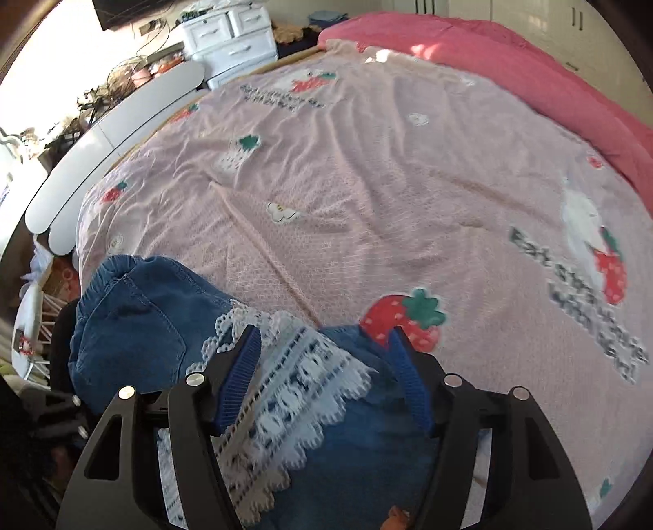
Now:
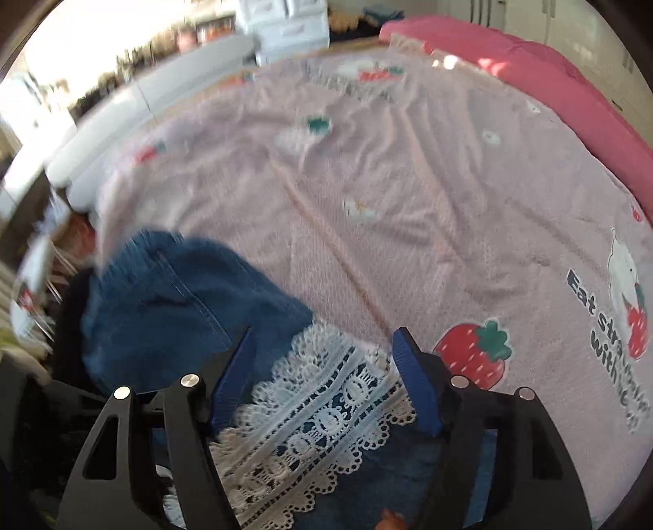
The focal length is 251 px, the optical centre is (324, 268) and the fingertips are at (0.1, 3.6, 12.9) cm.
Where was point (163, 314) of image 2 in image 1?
[130, 321]
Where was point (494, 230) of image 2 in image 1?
[416, 203]
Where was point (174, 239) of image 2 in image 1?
[134, 260]
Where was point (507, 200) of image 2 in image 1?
[431, 173]
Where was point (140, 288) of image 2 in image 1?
[110, 302]
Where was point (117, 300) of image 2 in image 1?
[93, 315]
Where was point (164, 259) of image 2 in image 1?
[127, 276]
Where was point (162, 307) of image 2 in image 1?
[128, 316]
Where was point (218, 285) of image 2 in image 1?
[168, 292]
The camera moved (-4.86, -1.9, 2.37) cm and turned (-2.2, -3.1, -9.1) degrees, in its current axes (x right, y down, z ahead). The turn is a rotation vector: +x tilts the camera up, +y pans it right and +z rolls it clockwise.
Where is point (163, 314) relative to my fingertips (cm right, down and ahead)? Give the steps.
In image 1: (130, 321)
Lens distortion: large, but it mostly cancels out here
With the camera's turn undone = (130, 321) rotated by (2.2, 3.1, 9.1) degrees = (147, 280)
Shift in y = 280 − 314 = -34 px
Pixels from centre = 280 − 268 = 12 px
Depth = (focal length × move down − pixels from centre × move ahead) / shift = (251 × (-1.9) − 12 × 2.37) / (-34) = (-476.9 − 28.44) / (-34) = -505.34 / (-34) = 14.9 cm
Right of the camera ≈ -11.4 cm
Down from the camera ≈ 3.2 cm
Offset = (right, down, depth) − fingertips = (-11.4, 3.2, 14.9) − (0.1, 3.6, 12.9) = (-11.5, -0.4, 2.0) cm
Between the fingers? no
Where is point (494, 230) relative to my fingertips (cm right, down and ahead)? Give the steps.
In image 1: (416, 203)
Lens distortion: too large to triangulate
Depth by eye ≈ 19.1 cm
Right of the camera ≈ 15.7 cm
Down from the camera ≈ -3.6 cm
Offset = (right, down, depth) − fingertips = (15.7, -3.6, 19.1) − (0.1, 3.6, 12.9) = (15.6, -7.2, 6.2) cm
Between the fingers? no
